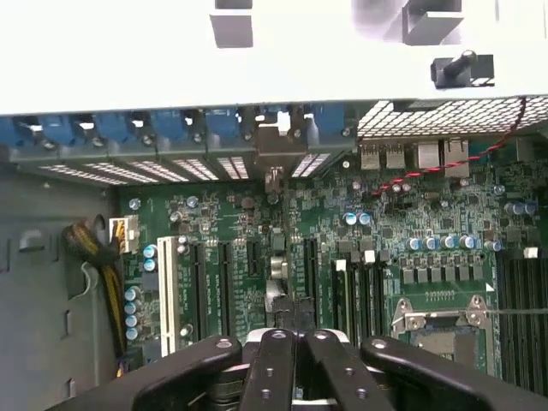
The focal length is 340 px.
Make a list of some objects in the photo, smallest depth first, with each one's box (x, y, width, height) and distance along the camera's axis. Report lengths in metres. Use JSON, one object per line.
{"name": "blue plastic clip", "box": [38, 115, 47, 31], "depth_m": 0.125}
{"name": "blue plastic clip", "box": [93, 112, 44, 31], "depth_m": 0.126}
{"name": "blue plastic clip", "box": [150, 110, 38, 30], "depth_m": 0.126}
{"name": "blue plastic clip", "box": [205, 108, 35, 31], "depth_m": 0.127}
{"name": "blue plastic clip", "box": [313, 103, 32, 32], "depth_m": 0.128}
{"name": "black yellow cable bundle", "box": [63, 216, 64, 142], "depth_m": 0.175}
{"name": "red twisted wire", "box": [372, 97, 155, 98], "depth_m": 0.222}
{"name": "white expansion slot", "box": [158, 236, 23, 121], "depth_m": 0.231}
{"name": "black memory slot", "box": [303, 239, 18, 89], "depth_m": 0.237}
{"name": "black memory slot", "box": [247, 240, 13, 37], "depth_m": 0.238}
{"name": "black memory slot", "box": [190, 244, 19, 97], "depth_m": 0.238}
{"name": "black memory slot", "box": [218, 241, 17, 96], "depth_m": 0.239}
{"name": "black memory slot", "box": [331, 261, 12, 69], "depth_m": 0.241}
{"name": "black memory slot", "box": [370, 264, 14, 72], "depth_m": 0.241}
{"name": "black memory slot", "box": [359, 265, 13, 76], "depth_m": 0.242}
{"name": "black memory slot", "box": [345, 265, 15, 82], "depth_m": 0.242}
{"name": "green motherboard", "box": [120, 156, 428, 220], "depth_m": 0.246}
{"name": "black memory slot", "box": [497, 249, 51, 147], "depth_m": 0.247}

